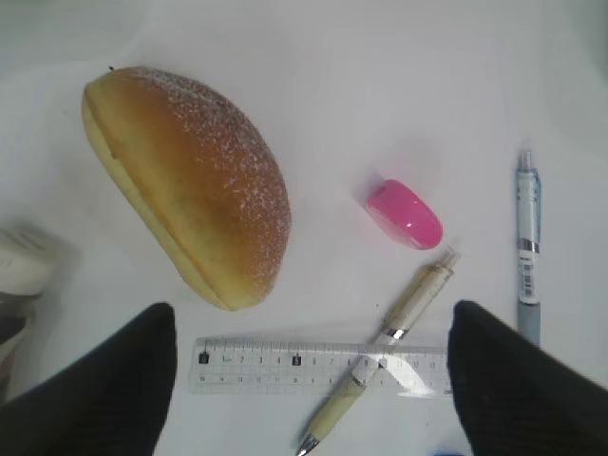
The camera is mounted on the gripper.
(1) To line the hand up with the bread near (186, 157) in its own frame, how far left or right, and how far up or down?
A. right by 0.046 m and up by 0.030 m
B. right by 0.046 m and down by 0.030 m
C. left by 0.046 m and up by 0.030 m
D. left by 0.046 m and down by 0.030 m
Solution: C
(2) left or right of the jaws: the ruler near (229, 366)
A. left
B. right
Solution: A
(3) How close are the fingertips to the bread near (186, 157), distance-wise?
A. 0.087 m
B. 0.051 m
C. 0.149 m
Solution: A
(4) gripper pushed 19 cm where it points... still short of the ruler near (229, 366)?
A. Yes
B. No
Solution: B
